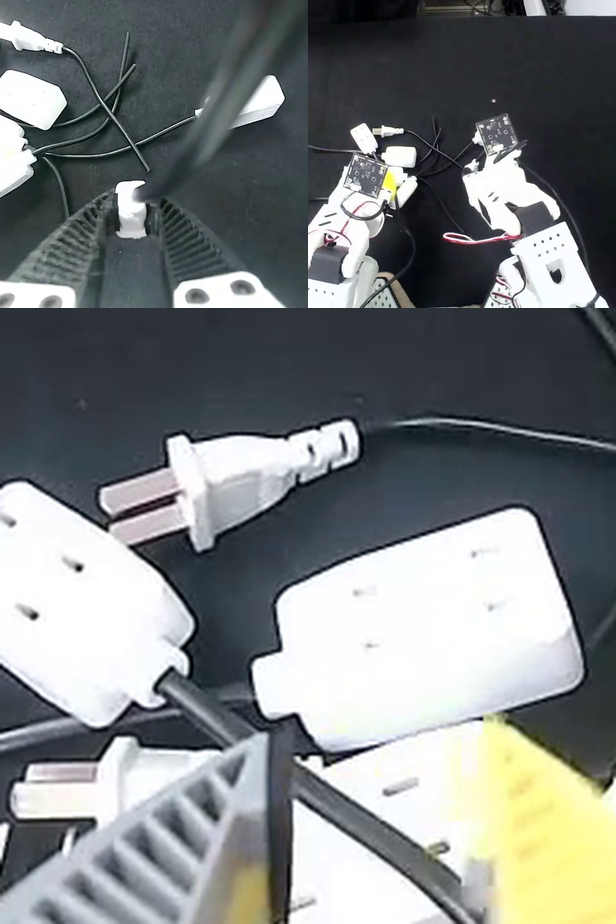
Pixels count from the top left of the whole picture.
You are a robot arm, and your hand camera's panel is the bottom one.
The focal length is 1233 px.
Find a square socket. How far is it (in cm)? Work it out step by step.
Location: (53, 605)
Edge pixels: (11, 675), (118, 541)
Apparent span = √((118 − 11)² + (675 − 541)²) = 171 px
Actual span ≈ 3.0 cm
Depth = focal length × actual span ÷ apparent span = 1233 × 3.0 ÷ 171 = 21.6 cm
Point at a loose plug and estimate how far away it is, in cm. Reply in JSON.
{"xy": [221, 482], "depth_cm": 23.0}
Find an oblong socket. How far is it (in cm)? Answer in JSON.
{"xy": [419, 621], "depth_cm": 20.6}
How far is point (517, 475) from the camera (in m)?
0.240
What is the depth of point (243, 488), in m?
0.233
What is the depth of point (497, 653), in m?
0.201
